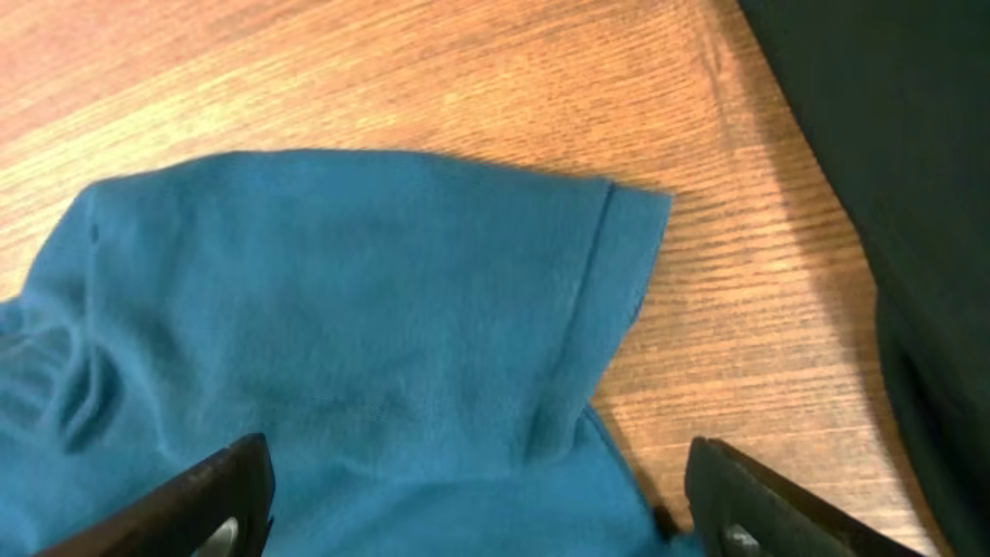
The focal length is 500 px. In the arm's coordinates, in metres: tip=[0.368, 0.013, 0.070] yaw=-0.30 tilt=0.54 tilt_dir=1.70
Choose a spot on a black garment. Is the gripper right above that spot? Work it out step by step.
Black garment: pixel (877, 61)
Spot straight below the gripper: (544, 396)
Offset right in the picture ~ 0.097 m
Offset up in the picture ~ 0.099 m
Picture right, in the arm's axes = (cos(yaw), sin(yaw)) = (cos(-0.30), sin(-0.30)) = (0.955, -0.296)
Picture up, in the arm's axes = (-sin(yaw), cos(yaw)) = (0.296, 0.955)
Move = offset right * picture right + offset up * picture up = 0.097 * (0.955, -0.296) + 0.099 * (0.296, 0.955) = (0.122, 0.066) m
New position = tip + move = (0.368, 0.013) + (0.122, 0.066) = (0.490, 0.079) m
Length of the move = sqrt(0.122**2 + 0.066**2) = 0.139 m
Lined up (within 0.02 m)? 0.139 >= 0.02, so no
